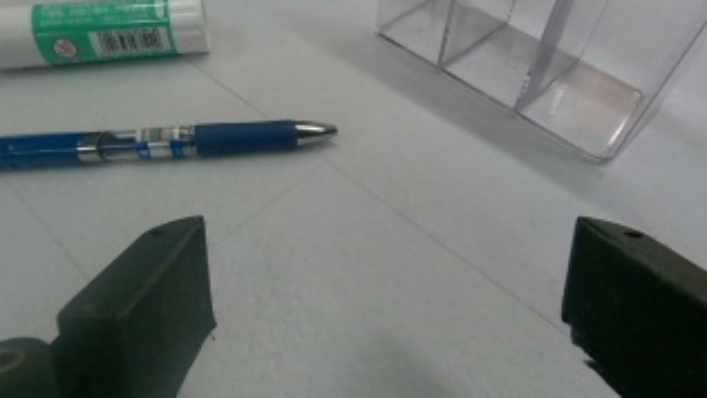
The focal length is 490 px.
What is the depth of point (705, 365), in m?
0.07
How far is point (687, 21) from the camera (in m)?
0.16
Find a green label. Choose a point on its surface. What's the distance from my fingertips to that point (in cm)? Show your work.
Where the fingertips would meet: at (382, 246), depth ≈ 11.2 cm
Green label: at (86, 34), depth ≈ 21.5 cm
Ahead = object depth − fingertip depth = 21.5 − 11.2 = 10.3 cm
Right of the fingertips ≈ -12.3 cm
Down from the fingertips ≈ -8.8 cm
Distance = √(ahead² + right² + down²) = √(10.3² + (-12.3)² + (-8.8)²) = 18.3 cm
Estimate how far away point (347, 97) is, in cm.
22.2
